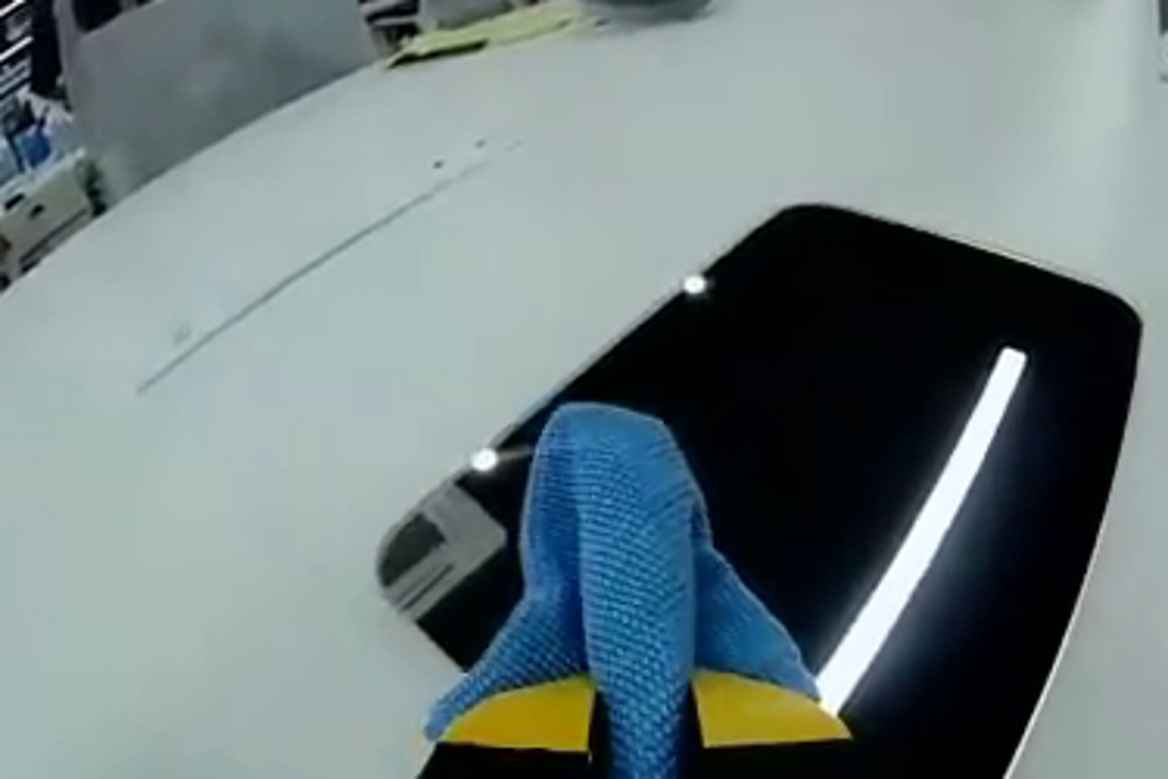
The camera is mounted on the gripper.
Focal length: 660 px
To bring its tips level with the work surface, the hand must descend 2.0 centimetres.
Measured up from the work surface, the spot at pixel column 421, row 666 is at 0.0 centimetres.
